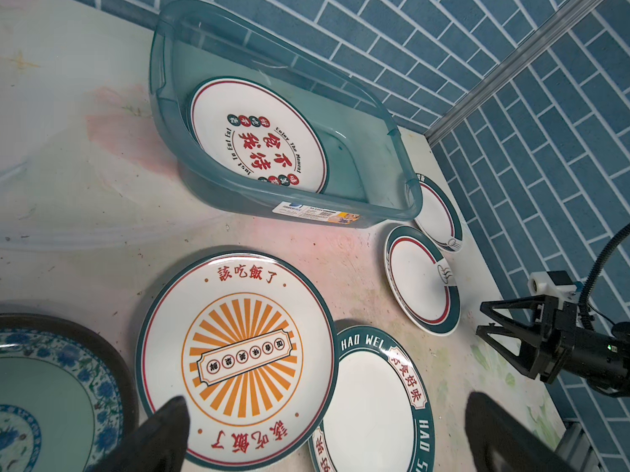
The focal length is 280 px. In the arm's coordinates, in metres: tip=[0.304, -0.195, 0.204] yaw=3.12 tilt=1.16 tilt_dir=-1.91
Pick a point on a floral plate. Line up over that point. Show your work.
Floral plate: pixel (35, 406)
Spot straight below the gripper: (189, 423)
Error right in the image ≈ -0.098 m
Error up in the image ≈ 0.008 m
Image right, in the arm's axes = (cos(yaw), sin(yaw)) = (cos(3.12), sin(3.12)) = (-1.000, 0.022)
Image up, in the arm's axes = (-sin(yaw), cos(yaw)) = (-0.022, -1.000)
Move = error right × image right + error up × image up = -0.098 × (-1.000, 0.022) + 0.008 × (-0.022, -1.000) = (0.098, -0.010) m
Target = tip + move = (0.304, -0.195) + (0.098, -0.010) = (0.402, -0.205) m
Length of the move = √(0.098² + (-0.010)²) = 0.099 m
Lined up to begin with (within 0.02 m)? 0.099 ≥ 0.02, so no
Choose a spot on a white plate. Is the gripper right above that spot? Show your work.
White plate: pixel (237, 337)
Spot straight below the gripper: (189, 423)
Error right in the image ≈ 0.028 m
Error up in the image ≈ 0.067 m
Image right, in the arm's axes = (cos(yaw), sin(yaw)) = (cos(3.12), sin(3.12)) = (-1.000, 0.022)
Image up, in the arm's axes = (-sin(yaw), cos(yaw)) = (-0.022, -1.000)
Move = error right × image right + error up × image up = 0.028 × (-1.000, 0.022) + 0.067 × (-0.022, -1.000) = (-0.029, -0.066) m
Target = tip + move = (0.304, -0.195) + (-0.029, -0.066) = (0.275, -0.261) m
Length of the move = √((-0.029)² + (-0.066)²) = 0.072 m
Lined up (within 0.02 m)? 0.072 ≥ 0.02, so no
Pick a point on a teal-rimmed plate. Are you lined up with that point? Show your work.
Teal-rimmed plate: pixel (375, 432)
Spot straight below the gripper: (189, 423)
Error right in the image ≈ 0.202 m
Error up in the image ≈ -0.006 m
Image right, in the arm's axes = (cos(yaw), sin(yaw)) = (cos(3.12), sin(3.12)) = (-1.000, 0.022)
Image up, in the arm's axes = (-sin(yaw), cos(yaw)) = (-0.022, -1.000)
Move = error right × image right + error up × image up = 0.202 × (-1.000, 0.022) + (-0.006) × (-0.022, -1.000) = (-0.202, 0.010) m
Target = tip + move = (0.304, -0.195) + (-0.202, 0.010) = (0.102, -0.185) m
Length of the move = √((-0.202)² + 0.010²) = 0.202 m
Lined up (within 0.02 m)? 0.202 ≥ 0.02, so no
